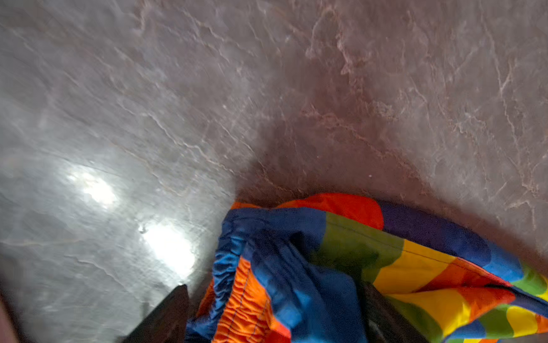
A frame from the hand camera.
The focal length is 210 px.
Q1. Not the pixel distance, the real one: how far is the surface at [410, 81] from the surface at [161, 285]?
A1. 223 millimeters or so.

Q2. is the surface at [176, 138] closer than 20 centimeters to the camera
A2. yes

